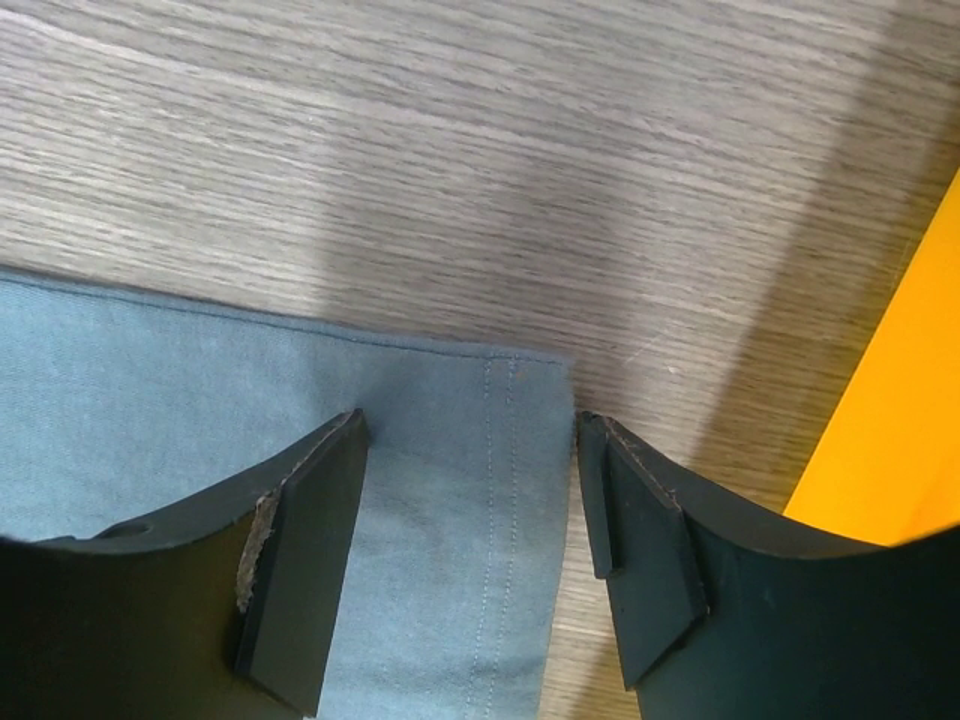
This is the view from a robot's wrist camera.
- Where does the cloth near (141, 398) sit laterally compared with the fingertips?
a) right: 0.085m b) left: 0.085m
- b
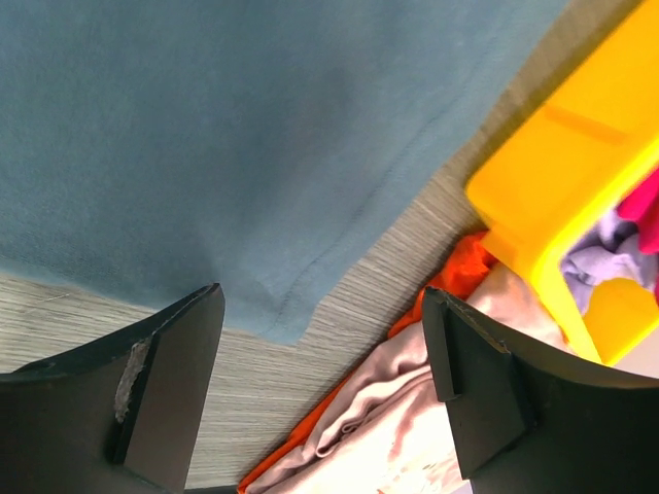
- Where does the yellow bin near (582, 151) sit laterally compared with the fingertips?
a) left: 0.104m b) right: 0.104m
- b
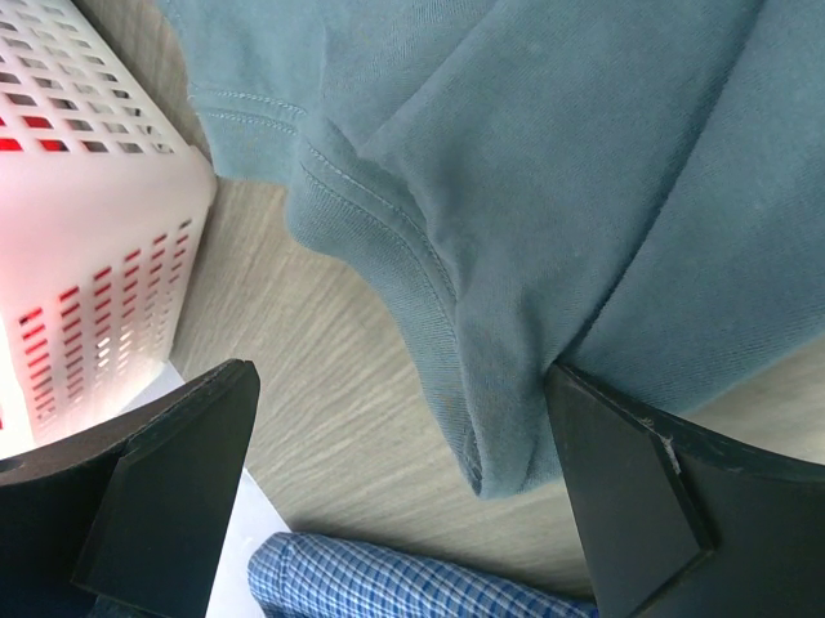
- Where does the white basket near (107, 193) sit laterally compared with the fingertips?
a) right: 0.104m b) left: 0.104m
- b
